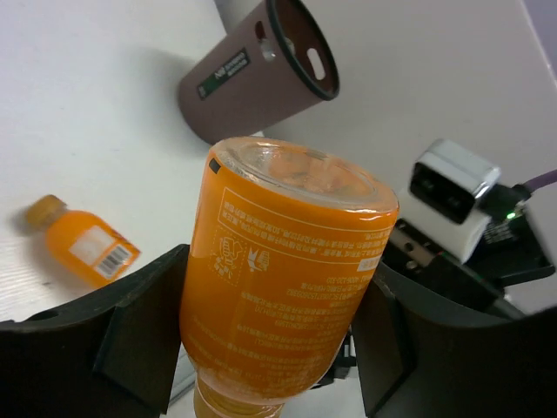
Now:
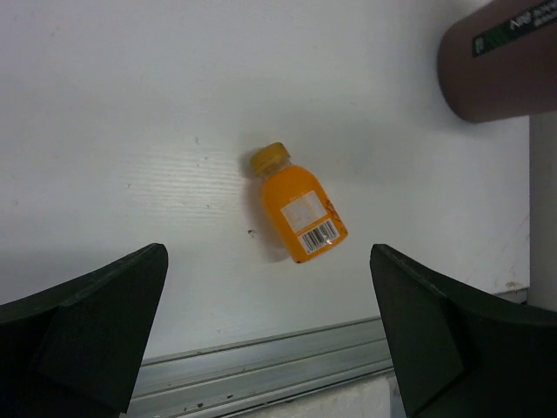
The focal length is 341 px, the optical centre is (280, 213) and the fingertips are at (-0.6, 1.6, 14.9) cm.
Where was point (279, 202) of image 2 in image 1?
[65, 244]
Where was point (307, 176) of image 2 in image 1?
[86, 215]
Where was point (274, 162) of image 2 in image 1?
[50, 213]
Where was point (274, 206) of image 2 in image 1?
[61, 250]
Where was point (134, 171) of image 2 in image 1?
out of view
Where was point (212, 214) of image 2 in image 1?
out of view
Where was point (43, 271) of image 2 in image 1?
out of view
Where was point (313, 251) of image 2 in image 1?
[112, 274]
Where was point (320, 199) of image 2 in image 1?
[105, 231]
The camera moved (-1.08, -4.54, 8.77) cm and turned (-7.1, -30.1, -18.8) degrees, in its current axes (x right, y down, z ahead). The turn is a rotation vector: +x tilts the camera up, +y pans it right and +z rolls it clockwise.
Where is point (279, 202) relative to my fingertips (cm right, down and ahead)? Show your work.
Match in image 1: (65, 244)
Lens distortion: small
Without the rotation = (65, 244) rotated by (7.1, 30.1, 18.8) degrees = (272, 166)
Shift in y = 166 - 202 = -36 px
Pixels from centre = 166 - 213 = -47 px
Depth = (focal length · move down - pixels from centre · move ahead) / shift = (341 · (-4.54) - (-47) · 8.77) / (-36) = (-1548.14 - (-412.19)) / (-36) = -1135.95 / (-36) = 31.6 cm
Right of the camera = (x - centre x) · depth / focal length = (279 - 280) · 31.6 / 341 = -0.1 cm
Down from the camera = (y - centre y) · depth / focal length = (202 - 213) · 31.6 / 341 = -1.0 cm
From the fingertips = (right, down, depth) - fingertips = (-0.1, -1.0, 31.6) - (-0.6, 1.6, 14.9) = (0.5, -2.6, 16.7) cm
Would the fingertips close on that exact spot? no
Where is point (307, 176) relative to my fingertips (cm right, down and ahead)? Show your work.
Match in image 1: (86, 215)
Lens distortion: small
Without the rotation = (86, 215) rotated by (7.1, 30.1, 18.8) degrees = (294, 147)
Shift in y = 147 - 176 = -29 px
Pixels from centre = 147 - 213 = -66 px
Depth = (focal length · move down - pixels from centre · move ahead) / shift = (341 · (-4.54) - (-66) · 8.77) / (-29) = (-1548.14 - (-578.82)) / (-29) = -969.32 / (-29) = 33.4 cm
Right of the camera = (x - centre x) · depth / focal length = (307 - 280) · 33.4 / 341 = 2.6 cm
Down from the camera = (y - centre y) · depth / focal length = (176 - 213) · 33.4 / 341 = -3.6 cm
From the fingertips = (right, down, depth) - fingertips = (2.6, -3.6, 33.4) - (-0.6, 1.6, 14.9) = (3.2, -5.2, 18.5) cm
Would the fingertips close on that exact spot? no
